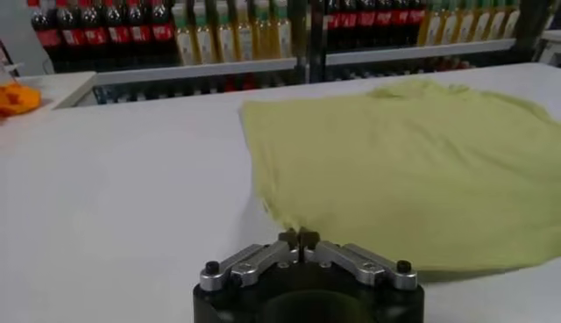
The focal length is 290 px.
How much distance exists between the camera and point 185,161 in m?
0.409

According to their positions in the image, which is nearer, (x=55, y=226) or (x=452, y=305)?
(x=452, y=305)

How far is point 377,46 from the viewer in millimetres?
1172

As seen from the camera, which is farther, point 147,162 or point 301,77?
point 301,77

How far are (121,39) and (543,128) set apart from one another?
1.146 m

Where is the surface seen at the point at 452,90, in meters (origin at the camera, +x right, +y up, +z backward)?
(0.348, 0.152, -0.580)

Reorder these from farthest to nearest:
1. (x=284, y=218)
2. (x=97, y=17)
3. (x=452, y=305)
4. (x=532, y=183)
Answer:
1. (x=97, y=17)
2. (x=532, y=183)
3. (x=284, y=218)
4. (x=452, y=305)

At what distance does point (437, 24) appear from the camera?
116.6cm

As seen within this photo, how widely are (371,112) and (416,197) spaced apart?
223 millimetres

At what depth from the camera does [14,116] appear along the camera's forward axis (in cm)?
55.5

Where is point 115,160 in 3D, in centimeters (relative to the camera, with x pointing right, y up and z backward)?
(-23.9, 0.8, -41.5)

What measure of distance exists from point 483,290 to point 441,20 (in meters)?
1.250

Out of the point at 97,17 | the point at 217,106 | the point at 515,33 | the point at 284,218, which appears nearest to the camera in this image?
the point at 284,218

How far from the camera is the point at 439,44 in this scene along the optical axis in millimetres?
1213

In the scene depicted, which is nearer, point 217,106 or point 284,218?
point 284,218

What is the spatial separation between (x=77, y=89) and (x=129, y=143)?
372 millimetres

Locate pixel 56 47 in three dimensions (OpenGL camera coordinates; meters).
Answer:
(-0.740, 0.389, -0.944)

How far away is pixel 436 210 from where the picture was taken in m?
0.307

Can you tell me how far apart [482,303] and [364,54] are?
1.082 metres

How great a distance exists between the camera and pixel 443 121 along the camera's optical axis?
0.477 metres

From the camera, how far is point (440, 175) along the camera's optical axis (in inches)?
14.02

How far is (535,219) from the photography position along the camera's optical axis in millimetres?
296

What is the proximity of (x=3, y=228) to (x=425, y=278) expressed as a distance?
42.8cm
